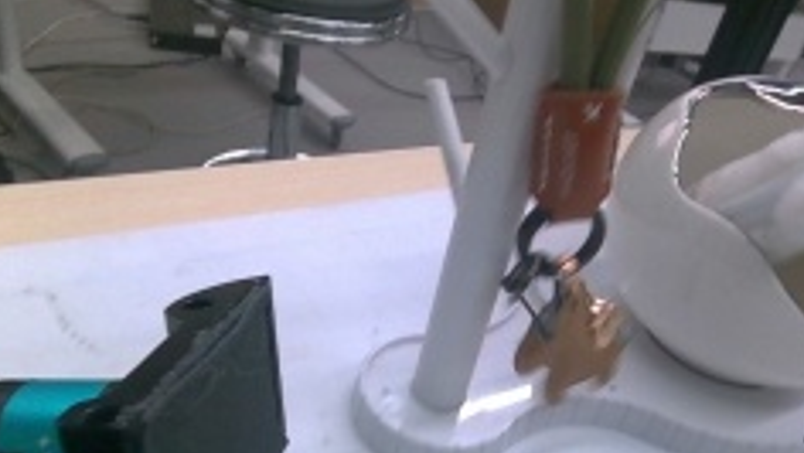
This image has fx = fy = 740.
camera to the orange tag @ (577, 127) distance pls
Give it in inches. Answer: Approx. 7.3 in.
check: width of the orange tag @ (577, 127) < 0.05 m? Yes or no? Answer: Yes.
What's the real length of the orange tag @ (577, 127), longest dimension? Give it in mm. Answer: Approx. 35 mm.
